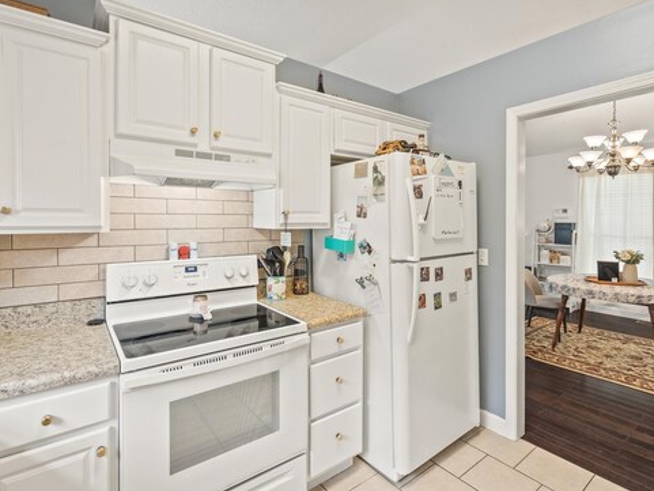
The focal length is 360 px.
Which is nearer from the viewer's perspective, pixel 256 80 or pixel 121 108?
pixel 121 108

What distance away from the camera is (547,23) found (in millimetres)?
1924

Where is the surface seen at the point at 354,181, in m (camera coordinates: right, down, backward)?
(0.17, -0.39, -2.14)

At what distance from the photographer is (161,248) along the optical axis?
200cm

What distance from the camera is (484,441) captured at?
2353 mm

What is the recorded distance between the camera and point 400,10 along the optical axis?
6.02 ft

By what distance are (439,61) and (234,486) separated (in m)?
2.75

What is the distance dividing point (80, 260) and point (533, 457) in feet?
9.03

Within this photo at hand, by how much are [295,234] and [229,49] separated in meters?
1.20

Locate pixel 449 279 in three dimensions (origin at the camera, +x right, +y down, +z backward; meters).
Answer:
(0.75, 0.20, -2.14)

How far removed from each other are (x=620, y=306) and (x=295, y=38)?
18.8ft

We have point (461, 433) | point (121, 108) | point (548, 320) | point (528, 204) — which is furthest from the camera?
point (528, 204)

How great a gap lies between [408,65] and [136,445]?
266cm

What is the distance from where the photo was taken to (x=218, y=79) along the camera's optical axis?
1.76 m

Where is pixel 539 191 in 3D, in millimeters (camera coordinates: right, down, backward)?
(3599, -928, -5806)

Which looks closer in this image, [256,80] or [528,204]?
[256,80]

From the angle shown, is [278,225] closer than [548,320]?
Yes

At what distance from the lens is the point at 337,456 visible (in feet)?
6.51

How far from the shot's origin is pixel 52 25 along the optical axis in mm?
1413

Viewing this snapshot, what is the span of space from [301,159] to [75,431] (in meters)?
1.59

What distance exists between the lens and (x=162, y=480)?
1423mm

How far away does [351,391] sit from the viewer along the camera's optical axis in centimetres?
202

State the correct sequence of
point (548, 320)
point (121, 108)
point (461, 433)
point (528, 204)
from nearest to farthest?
1. point (121, 108)
2. point (461, 433)
3. point (548, 320)
4. point (528, 204)
